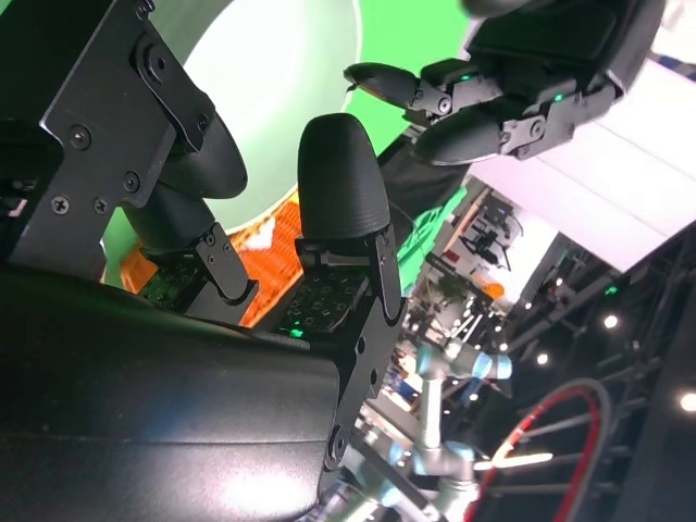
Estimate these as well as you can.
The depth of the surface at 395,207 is 120 cm.
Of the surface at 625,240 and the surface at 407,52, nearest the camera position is the surface at 407,52.
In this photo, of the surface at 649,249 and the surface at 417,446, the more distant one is the surface at 649,249.
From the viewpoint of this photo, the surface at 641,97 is 202 cm away.
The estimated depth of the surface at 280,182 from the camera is 38 cm.
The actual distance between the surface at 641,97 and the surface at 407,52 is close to 191 cm.
